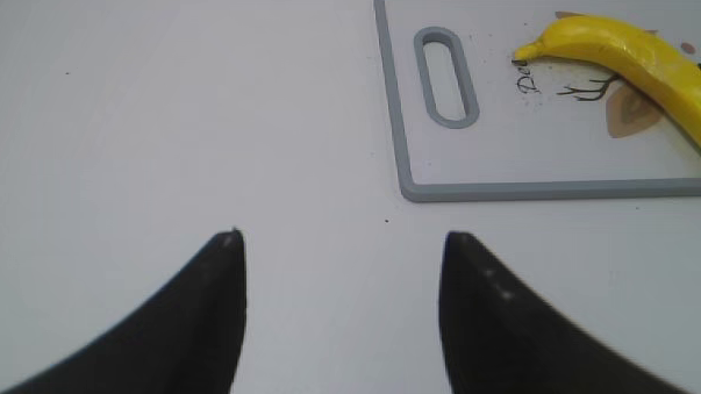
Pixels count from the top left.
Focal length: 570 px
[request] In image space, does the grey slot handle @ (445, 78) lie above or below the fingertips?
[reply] In the image, the grey slot handle @ (445, 78) is above the fingertips.
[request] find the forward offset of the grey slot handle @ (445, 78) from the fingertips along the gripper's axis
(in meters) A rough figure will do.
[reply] Close to 0.35 m.
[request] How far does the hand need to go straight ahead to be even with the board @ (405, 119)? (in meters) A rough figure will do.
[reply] 0.30 m from the fingertips.
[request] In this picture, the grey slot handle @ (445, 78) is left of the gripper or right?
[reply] Should be right.
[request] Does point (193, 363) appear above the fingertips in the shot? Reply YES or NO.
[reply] NO.
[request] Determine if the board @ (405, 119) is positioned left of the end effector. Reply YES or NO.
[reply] NO.
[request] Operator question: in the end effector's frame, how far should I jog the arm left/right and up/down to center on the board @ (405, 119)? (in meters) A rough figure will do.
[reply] You'd move 0.05 m right and 0.07 m down.
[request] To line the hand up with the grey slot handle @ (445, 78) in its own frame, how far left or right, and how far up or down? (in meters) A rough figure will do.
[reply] It's 0.09 m right and 0.05 m down.
